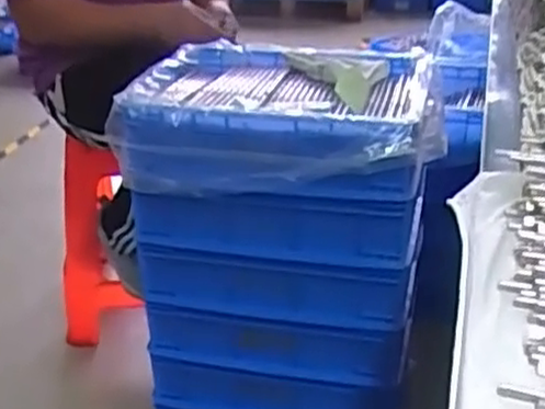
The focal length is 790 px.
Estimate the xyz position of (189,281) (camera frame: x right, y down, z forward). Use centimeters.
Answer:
(-12.5, 11.5, 117.9)

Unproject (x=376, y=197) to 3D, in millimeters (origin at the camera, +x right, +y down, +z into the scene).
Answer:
(134, -8, 1024)

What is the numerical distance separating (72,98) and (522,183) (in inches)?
40.06

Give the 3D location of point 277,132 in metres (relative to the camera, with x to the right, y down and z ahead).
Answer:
(0.007, -0.093, 1.026)

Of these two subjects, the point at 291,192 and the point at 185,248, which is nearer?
the point at 291,192

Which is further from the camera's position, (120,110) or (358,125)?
(120,110)

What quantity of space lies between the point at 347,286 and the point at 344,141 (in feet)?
0.71

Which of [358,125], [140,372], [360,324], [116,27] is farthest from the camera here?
[140,372]

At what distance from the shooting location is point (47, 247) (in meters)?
1.98

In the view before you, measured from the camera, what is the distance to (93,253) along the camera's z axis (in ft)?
5.86

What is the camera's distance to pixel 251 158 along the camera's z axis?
3.390 ft

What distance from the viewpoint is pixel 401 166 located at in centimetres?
99.6

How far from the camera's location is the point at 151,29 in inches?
57.71

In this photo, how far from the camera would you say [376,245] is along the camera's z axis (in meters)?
1.06

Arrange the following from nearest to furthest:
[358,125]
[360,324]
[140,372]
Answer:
1. [358,125]
2. [360,324]
3. [140,372]

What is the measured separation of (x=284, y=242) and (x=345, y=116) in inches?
7.54

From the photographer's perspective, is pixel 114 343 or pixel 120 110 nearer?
pixel 120 110

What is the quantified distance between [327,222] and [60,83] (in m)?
0.71

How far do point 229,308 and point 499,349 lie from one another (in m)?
0.66

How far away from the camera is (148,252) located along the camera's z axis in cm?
119.3

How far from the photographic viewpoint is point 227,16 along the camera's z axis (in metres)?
1.49

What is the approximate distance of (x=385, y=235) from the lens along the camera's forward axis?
1.05 m

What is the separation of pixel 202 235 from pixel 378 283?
257 mm
